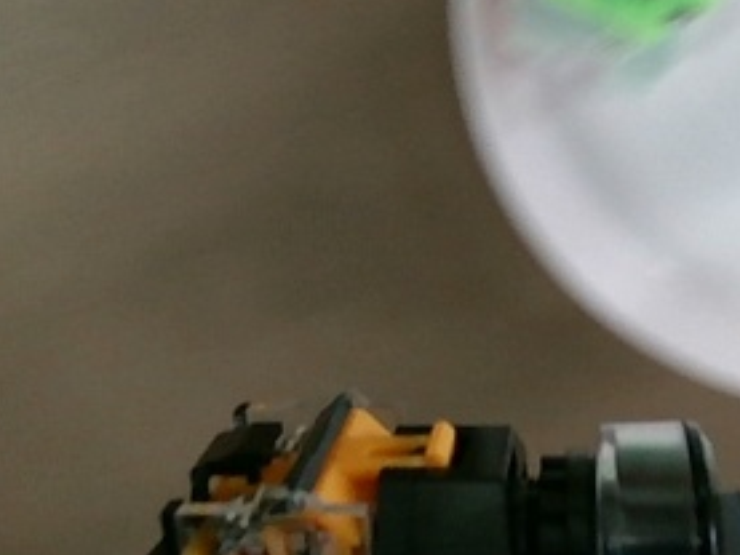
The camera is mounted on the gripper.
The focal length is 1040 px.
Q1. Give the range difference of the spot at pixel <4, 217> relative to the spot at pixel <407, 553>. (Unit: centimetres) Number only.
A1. 15.2

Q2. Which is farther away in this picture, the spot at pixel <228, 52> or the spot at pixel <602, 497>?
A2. spot at pixel <228, 52>

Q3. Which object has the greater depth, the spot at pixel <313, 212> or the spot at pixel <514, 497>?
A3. spot at pixel <313, 212>

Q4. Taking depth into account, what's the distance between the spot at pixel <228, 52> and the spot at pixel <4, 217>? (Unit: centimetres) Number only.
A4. 7.8

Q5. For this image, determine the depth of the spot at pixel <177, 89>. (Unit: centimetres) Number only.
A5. 25.1

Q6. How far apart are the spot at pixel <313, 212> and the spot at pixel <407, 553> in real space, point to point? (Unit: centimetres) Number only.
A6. 14.1

